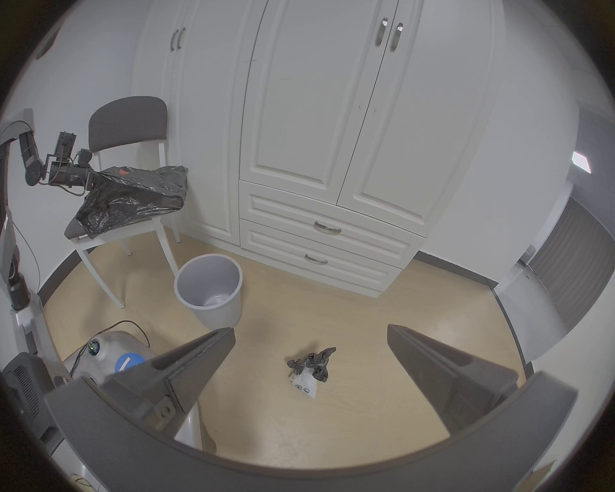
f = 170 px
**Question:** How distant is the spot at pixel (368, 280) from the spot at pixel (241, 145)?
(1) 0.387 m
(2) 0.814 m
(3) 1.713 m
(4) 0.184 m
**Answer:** (2)

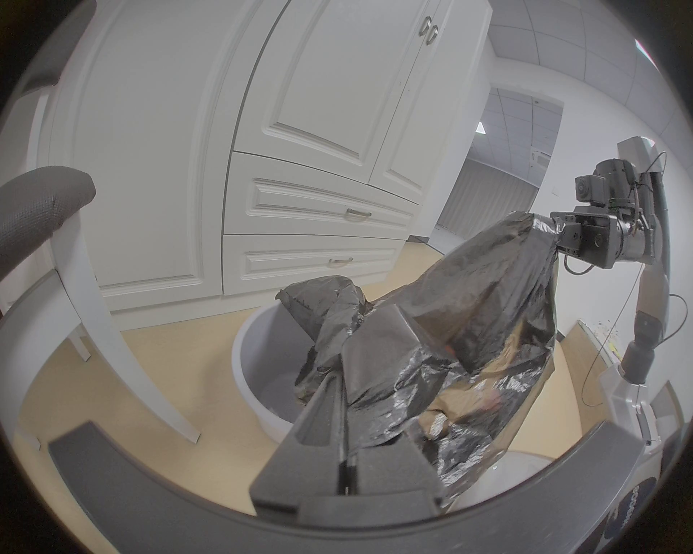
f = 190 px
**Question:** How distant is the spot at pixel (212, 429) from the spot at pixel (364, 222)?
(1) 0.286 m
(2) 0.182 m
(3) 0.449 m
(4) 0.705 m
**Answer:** (4)

